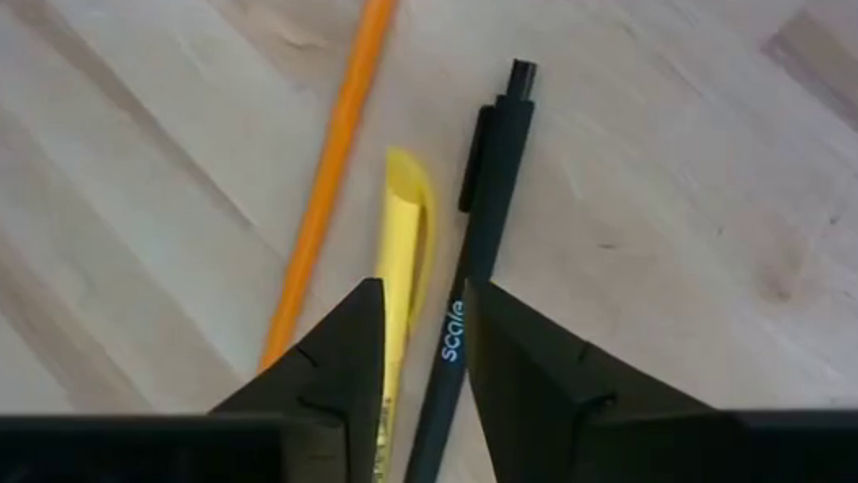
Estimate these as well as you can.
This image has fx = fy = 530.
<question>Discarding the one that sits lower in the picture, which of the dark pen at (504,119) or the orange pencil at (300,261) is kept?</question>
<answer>the dark pen</answer>
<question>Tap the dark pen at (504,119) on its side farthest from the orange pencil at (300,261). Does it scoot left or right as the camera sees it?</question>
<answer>left</answer>
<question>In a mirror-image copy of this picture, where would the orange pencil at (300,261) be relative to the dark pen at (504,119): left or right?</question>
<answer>right</answer>
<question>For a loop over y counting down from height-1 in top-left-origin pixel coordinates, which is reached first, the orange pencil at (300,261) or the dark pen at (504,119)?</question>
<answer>the orange pencil</answer>
